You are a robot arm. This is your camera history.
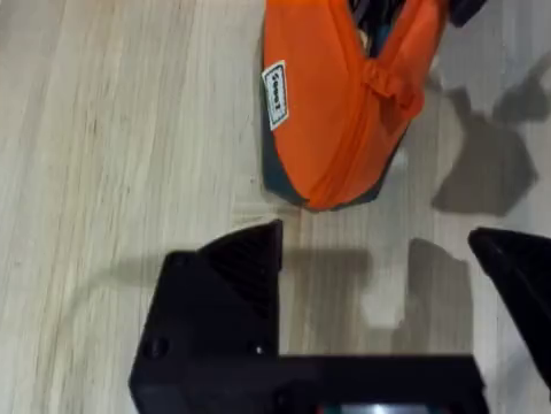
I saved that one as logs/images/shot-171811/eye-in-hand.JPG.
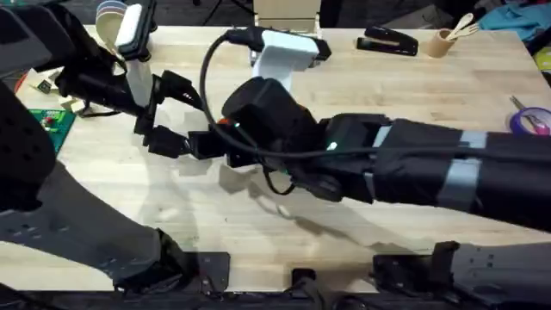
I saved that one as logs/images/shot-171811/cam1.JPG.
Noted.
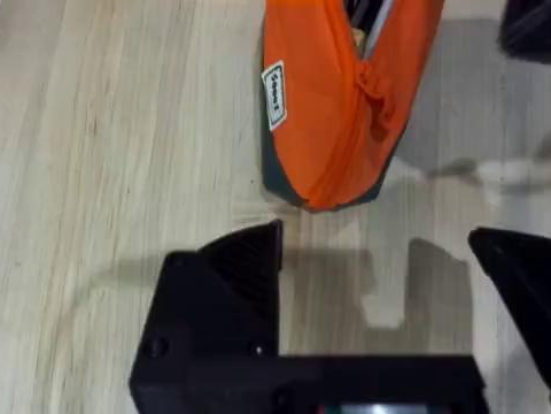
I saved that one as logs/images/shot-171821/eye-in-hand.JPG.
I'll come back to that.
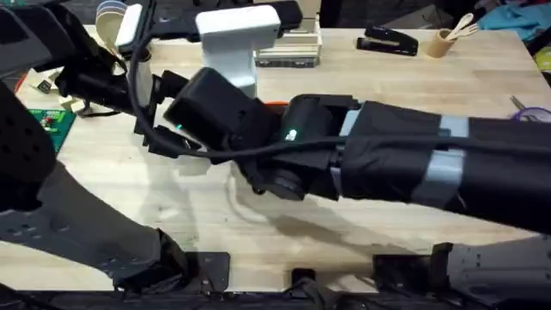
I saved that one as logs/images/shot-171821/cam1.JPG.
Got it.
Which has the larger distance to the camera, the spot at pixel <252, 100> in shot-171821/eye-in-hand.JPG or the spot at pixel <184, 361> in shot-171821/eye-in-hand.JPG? The spot at pixel <252, 100> in shot-171821/eye-in-hand.JPG
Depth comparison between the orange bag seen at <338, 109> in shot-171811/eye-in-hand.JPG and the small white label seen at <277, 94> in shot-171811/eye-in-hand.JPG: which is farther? The small white label
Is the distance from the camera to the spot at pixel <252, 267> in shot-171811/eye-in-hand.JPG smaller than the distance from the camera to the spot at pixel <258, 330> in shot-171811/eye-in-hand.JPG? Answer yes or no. No
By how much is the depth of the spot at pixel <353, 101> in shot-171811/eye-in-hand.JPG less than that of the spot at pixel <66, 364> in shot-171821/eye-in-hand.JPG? 2.4 inches
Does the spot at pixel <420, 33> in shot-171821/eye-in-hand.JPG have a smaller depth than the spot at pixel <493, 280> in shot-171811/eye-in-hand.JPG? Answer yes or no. No
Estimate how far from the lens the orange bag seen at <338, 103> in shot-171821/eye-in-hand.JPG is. Around 8.2 inches
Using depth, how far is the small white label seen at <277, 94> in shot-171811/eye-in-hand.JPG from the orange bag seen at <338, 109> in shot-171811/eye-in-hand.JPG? Around 2.1 inches
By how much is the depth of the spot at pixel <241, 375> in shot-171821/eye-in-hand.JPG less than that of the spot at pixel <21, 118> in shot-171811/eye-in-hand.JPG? 7.4 inches
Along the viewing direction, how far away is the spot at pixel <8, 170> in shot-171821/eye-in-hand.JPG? Around 11.2 inches
